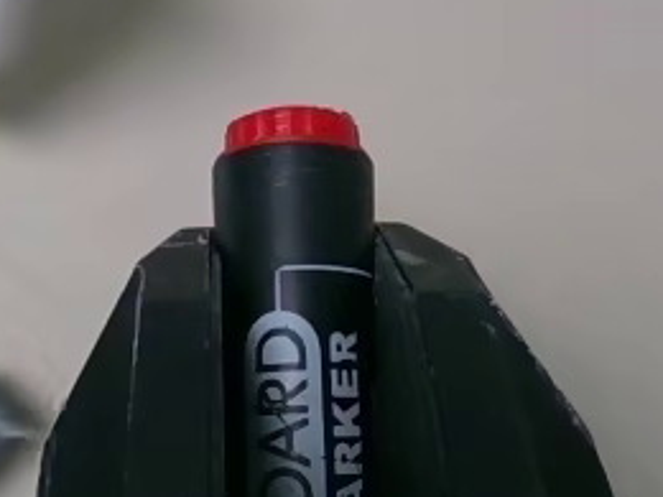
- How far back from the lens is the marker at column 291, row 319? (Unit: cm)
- 10.7 cm.
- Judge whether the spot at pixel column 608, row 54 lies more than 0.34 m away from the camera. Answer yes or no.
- no
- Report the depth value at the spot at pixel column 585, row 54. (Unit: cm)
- It's about 22.7 cm away.
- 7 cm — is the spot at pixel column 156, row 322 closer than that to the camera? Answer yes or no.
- no
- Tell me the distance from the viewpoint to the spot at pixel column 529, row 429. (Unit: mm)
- Close to 87 mm.
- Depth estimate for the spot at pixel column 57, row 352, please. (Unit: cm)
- Roughly 18.6 cm.
